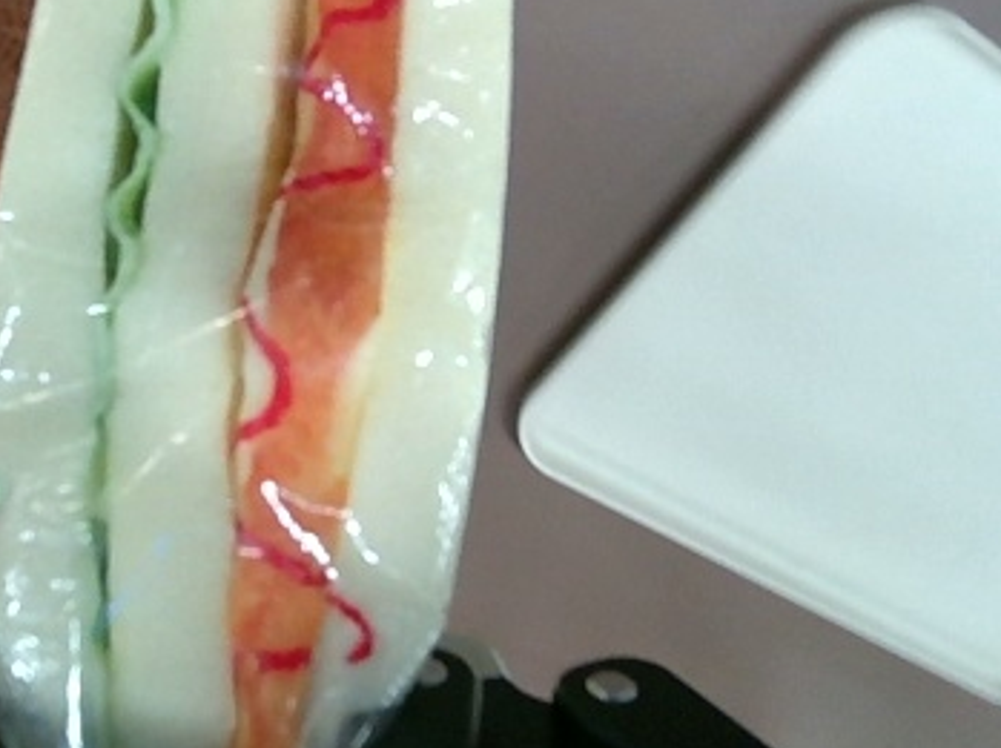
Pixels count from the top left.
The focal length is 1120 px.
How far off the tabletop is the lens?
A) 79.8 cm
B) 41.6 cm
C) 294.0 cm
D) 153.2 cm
B)
